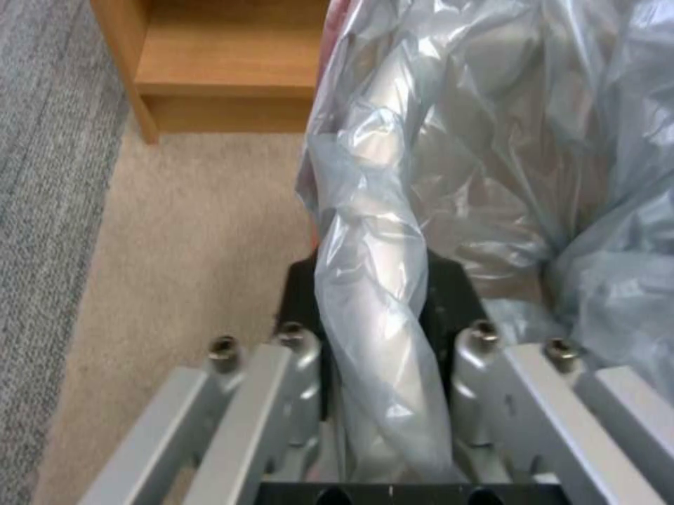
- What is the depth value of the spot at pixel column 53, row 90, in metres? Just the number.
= 0.446
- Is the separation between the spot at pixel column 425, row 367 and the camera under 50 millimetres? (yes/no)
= no
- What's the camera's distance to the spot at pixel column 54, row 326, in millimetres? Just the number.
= 330
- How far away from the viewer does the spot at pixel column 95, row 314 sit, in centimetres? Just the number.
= 33.9
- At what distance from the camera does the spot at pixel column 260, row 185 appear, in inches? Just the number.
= 16.4
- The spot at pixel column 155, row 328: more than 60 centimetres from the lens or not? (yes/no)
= no
